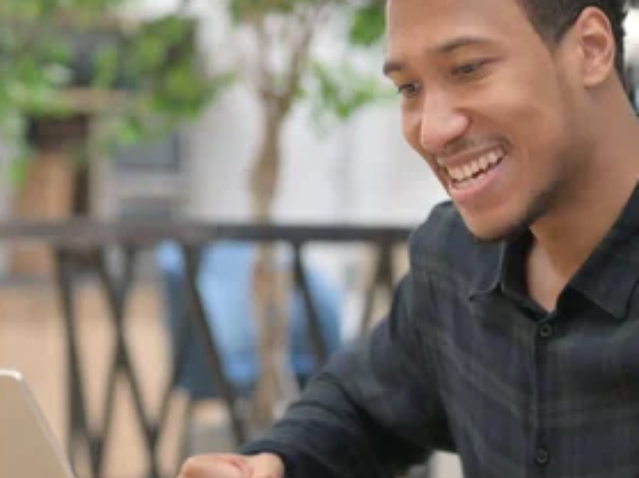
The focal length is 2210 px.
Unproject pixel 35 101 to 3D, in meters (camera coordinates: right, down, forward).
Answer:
(-0.79, -0.38, 6.11)

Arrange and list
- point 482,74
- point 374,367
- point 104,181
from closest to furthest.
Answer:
point 482,74
point 374,367
point 104,181

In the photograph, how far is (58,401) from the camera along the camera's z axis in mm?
8124

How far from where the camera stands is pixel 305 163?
931 cm

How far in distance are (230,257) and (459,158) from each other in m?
5.84

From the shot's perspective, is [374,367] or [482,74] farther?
[374,367]

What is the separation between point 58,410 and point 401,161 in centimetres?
203

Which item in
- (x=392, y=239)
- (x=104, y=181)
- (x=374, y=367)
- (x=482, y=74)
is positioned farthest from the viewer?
(x=104, y=181)

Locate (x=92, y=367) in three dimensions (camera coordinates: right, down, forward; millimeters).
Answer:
(-840, 475, 8162)

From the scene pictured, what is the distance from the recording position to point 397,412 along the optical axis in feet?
6.52

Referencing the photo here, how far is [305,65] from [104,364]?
3.76 metres

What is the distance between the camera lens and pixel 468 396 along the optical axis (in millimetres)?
1862

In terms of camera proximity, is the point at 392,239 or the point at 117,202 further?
the point at 117,202

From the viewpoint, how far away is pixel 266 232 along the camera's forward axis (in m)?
3.73

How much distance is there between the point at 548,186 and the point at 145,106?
3.34 metres

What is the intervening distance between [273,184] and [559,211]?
9.15ft

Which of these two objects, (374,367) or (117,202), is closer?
(374,367)

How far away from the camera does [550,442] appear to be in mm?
1748

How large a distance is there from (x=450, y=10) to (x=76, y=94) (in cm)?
695

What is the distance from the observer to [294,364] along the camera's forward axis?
6.71 metres

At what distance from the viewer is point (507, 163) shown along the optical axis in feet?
5.55

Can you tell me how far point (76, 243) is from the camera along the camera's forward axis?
3877 mm

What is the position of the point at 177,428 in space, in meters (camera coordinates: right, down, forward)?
(-0.55, 0.73, 8.50)
